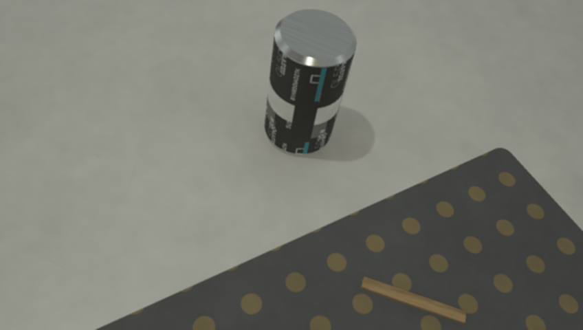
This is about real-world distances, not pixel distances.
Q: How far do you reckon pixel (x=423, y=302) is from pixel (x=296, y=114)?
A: 18.6 cm.
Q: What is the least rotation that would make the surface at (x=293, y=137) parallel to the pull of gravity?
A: 0°.
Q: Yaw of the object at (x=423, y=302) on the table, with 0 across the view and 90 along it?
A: 18°.
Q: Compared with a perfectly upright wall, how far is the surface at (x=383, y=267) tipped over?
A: 90°.
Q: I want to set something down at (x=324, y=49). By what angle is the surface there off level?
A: 0°.
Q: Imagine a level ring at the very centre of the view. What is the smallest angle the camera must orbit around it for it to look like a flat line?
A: 55°.
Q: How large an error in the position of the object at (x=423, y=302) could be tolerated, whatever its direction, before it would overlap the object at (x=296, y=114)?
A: 12.8 cm.
